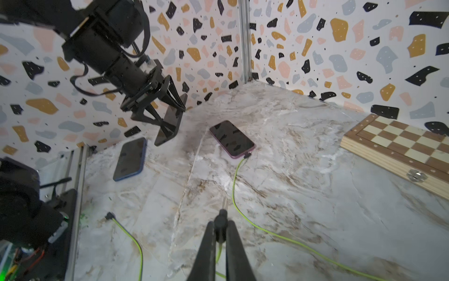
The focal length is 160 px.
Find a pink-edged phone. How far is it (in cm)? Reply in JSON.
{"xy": [231, 138], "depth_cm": 43.5}
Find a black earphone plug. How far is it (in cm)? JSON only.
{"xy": [222, 216], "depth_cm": 9.7}
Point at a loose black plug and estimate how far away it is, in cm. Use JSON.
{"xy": [110, 215], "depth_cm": 32.1}
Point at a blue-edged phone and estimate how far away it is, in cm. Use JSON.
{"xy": [129, 159], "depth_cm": 44.2}
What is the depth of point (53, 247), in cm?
28.5
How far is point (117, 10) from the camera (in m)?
0.255
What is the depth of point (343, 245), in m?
0.227
